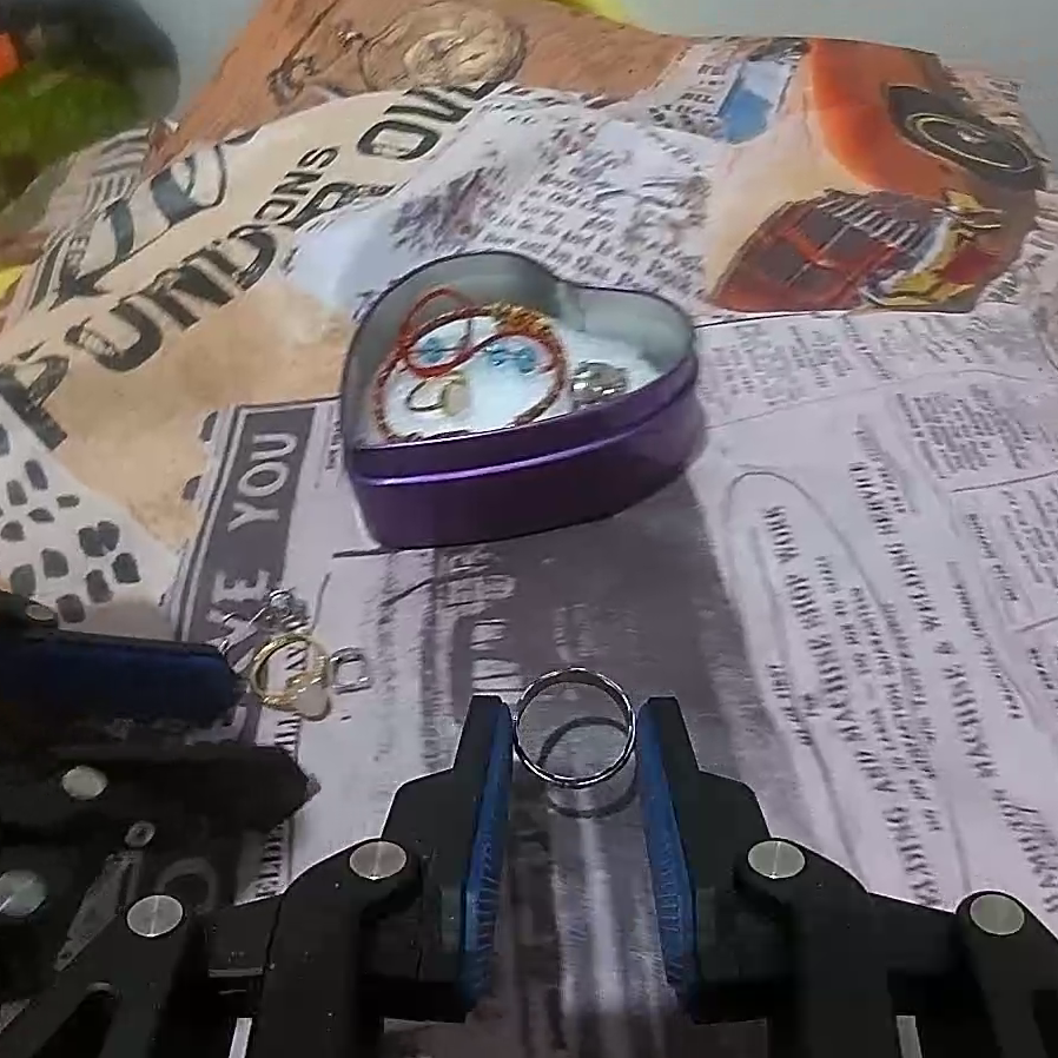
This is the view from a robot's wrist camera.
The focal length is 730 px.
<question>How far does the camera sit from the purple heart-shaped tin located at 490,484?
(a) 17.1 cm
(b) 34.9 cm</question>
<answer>a</answer>
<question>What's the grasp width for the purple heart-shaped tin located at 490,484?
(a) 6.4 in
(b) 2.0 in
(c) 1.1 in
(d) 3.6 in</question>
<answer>d</answer>
